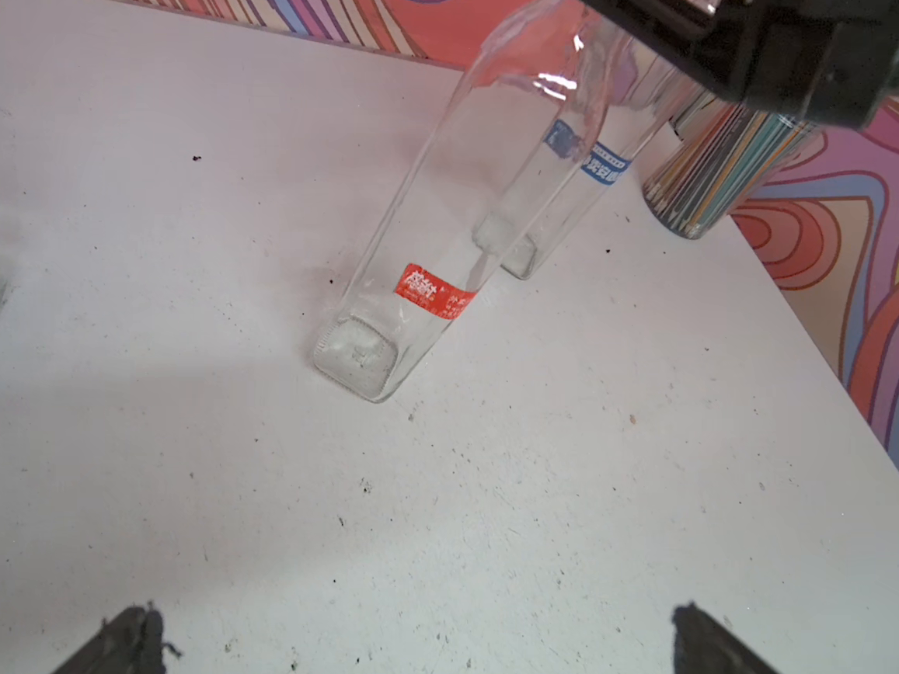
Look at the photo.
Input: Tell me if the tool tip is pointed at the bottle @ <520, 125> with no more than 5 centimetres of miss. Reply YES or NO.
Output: NO
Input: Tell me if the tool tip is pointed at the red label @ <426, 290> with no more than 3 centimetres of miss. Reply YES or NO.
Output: YES
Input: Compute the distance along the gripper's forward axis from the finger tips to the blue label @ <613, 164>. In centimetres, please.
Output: 28.4 centimetres
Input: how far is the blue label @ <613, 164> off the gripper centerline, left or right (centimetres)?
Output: right: 13.3 centimetres
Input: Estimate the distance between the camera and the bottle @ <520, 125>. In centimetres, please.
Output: 20.4 centimetres
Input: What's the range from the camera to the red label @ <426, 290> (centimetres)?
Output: 26.6 centimetres
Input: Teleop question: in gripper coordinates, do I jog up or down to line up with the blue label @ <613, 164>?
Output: up
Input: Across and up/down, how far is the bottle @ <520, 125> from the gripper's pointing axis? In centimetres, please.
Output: right: 4.4 centimetres and up: 6.7 centimetres
